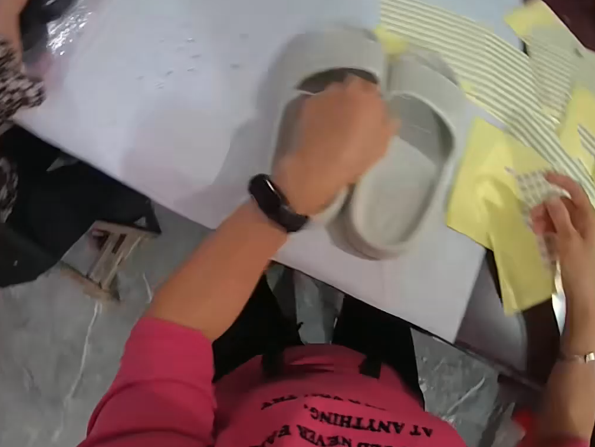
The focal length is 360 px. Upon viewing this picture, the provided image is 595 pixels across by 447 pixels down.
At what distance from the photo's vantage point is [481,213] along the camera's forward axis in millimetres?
374

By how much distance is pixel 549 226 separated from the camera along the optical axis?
0.333 meters

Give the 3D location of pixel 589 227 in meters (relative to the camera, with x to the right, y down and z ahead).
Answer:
(0.310, -0.001, 0.291)

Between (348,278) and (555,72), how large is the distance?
1.606 feet

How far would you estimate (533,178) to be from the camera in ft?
1.287

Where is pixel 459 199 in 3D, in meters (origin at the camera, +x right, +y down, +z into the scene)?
(0.181, -0.029, 0.377)

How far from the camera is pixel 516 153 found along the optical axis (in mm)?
396

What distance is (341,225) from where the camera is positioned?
36.0cm

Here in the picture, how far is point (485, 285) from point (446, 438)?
0.180 metres

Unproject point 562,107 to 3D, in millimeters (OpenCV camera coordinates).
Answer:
(410, -182, 428)

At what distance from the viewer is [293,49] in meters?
0.399

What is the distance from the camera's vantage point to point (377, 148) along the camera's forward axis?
32.8cm

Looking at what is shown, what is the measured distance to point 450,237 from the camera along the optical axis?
365 mm

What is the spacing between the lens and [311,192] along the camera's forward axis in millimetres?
291

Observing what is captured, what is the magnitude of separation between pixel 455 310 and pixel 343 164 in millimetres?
200
